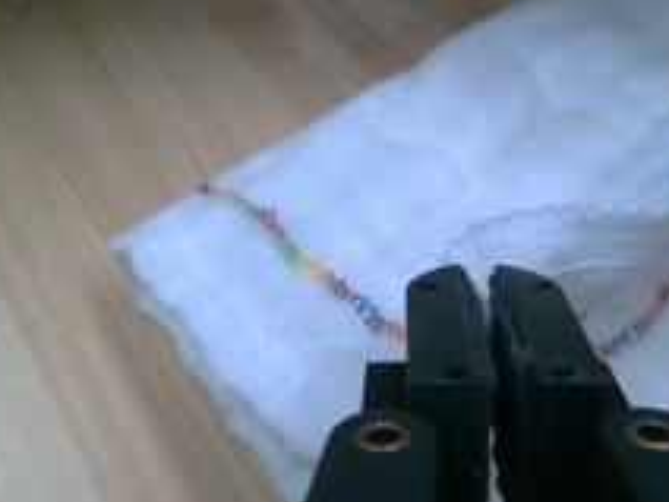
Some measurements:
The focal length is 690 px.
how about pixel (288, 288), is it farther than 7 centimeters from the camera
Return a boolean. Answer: true
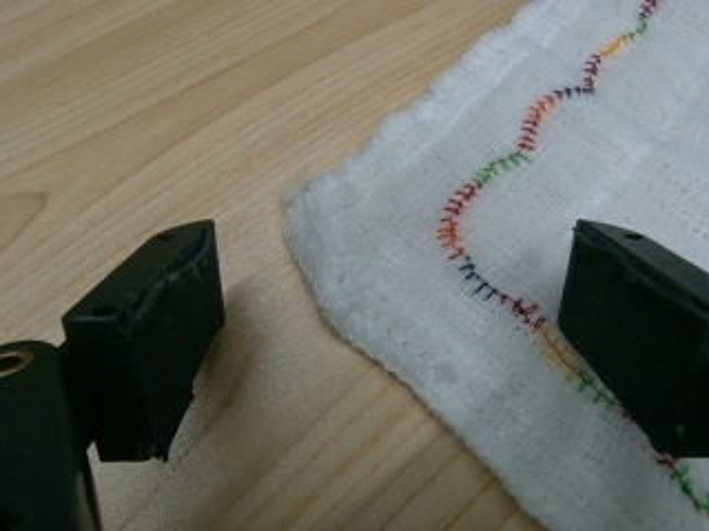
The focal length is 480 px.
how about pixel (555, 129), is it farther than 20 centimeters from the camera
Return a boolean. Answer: false
